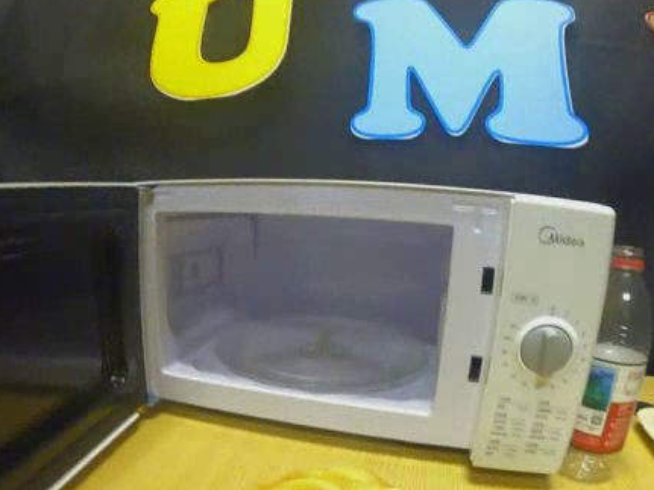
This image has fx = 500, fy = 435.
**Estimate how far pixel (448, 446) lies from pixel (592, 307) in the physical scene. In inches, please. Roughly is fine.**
They're about 7 inches apart.

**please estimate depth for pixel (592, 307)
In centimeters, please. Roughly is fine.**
It's roughly 32 centimeters from the lens.

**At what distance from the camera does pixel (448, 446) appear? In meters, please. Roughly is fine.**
Its depth is about 0.39 meters.

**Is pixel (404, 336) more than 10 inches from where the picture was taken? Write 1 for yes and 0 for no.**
1

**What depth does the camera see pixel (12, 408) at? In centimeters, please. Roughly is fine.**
The depth is 27 centimeters.

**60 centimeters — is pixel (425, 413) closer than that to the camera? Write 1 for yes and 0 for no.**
1

